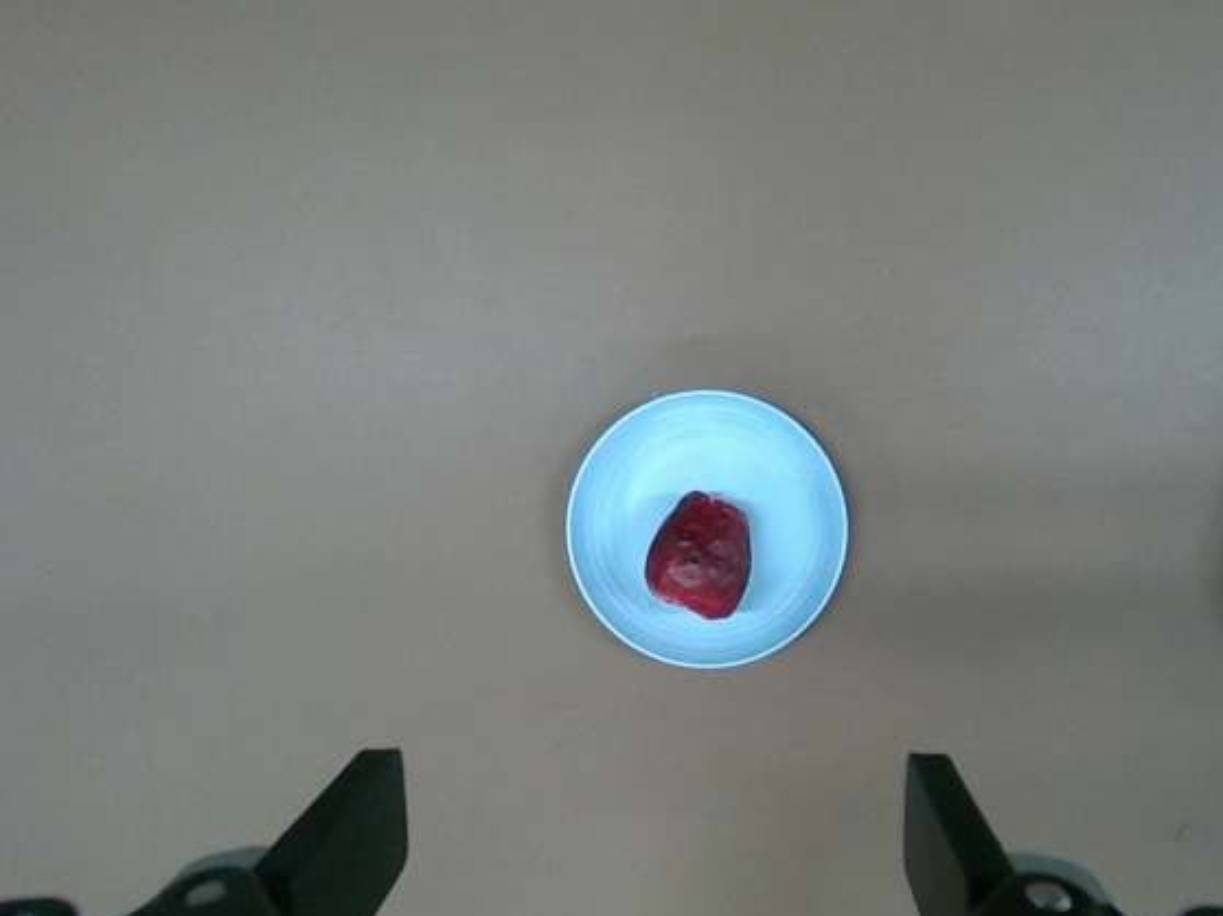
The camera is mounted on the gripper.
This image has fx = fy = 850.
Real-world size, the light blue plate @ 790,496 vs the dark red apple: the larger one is the light blue plate.
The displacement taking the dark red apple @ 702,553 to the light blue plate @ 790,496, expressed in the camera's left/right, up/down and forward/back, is 6.3 cm right, 3.5 cm up and 7.0 cm forward.
